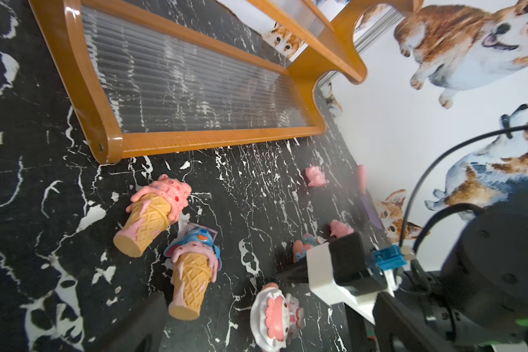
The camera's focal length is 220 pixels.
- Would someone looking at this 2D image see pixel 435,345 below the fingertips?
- Yes
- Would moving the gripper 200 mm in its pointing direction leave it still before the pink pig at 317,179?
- Yes
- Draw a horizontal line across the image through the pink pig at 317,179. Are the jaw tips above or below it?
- Below
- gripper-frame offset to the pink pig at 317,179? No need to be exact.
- Right 92 mm, down 100 mm, forward 321 mm
